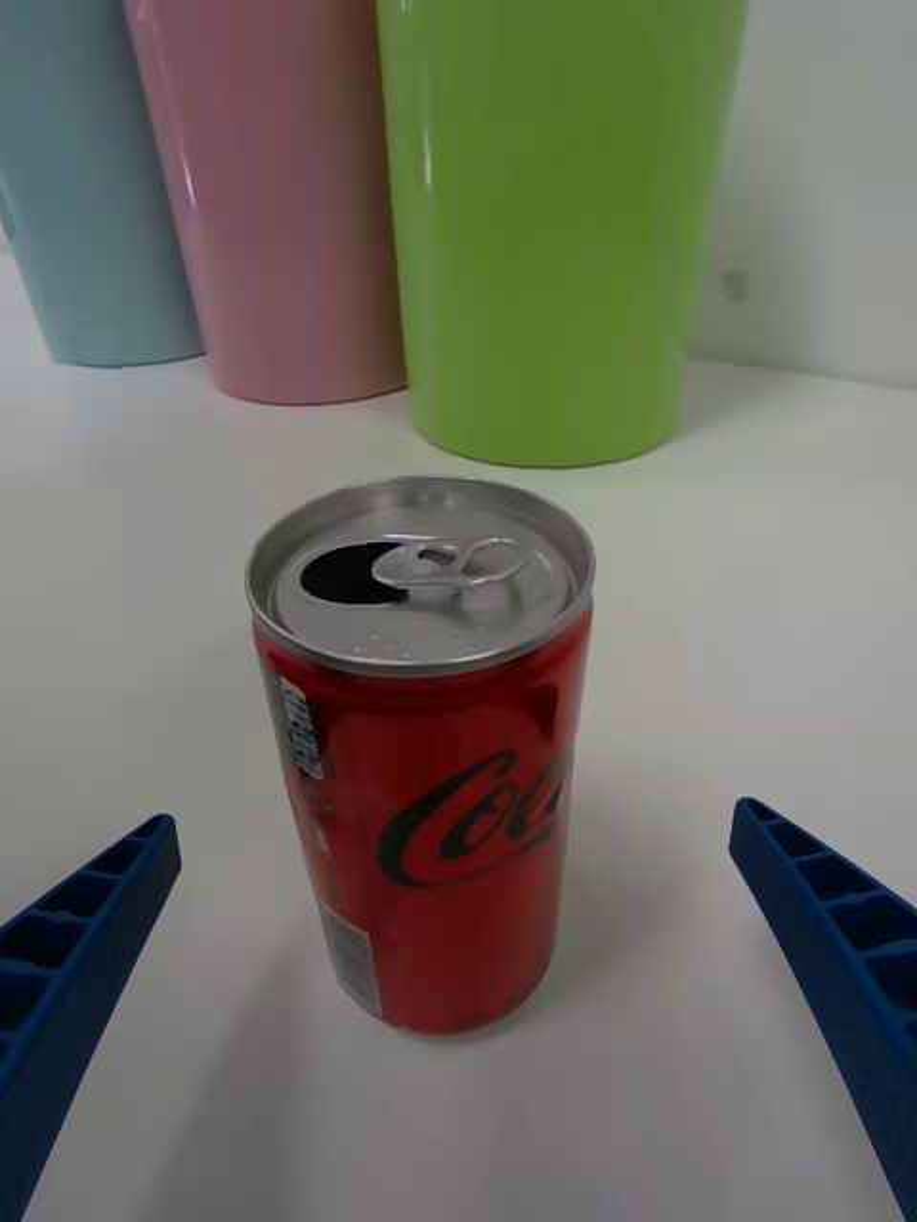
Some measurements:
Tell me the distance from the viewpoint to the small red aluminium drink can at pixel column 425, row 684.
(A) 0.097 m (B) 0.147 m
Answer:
A
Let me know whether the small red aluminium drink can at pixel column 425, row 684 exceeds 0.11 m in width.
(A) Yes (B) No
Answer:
B
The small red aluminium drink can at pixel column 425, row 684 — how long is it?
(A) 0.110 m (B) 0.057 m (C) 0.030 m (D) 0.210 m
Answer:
A
